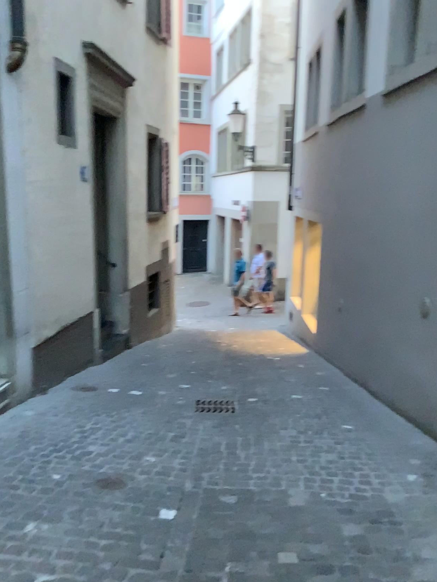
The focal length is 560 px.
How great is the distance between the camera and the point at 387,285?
16.5 ft

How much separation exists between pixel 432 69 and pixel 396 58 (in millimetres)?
661

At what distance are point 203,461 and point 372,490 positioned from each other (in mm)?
1085

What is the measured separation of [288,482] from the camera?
3.36 metres

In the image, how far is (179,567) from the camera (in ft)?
7.90

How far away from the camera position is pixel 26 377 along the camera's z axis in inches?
189

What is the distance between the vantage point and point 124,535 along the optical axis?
2.65 meters

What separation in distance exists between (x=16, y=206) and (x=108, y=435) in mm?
2008

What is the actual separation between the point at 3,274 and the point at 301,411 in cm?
279

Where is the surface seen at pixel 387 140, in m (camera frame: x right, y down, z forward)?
(1.51, -1.35, 5.02)

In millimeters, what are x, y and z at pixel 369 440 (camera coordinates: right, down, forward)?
(1126, 1116, 4162)

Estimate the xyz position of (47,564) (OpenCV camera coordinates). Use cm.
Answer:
(-72, 116, 235)

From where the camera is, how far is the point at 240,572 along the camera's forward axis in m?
2.38

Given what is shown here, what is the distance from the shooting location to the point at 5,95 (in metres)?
4.38

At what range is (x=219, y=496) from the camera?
124 inches

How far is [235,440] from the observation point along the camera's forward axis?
4.13 m
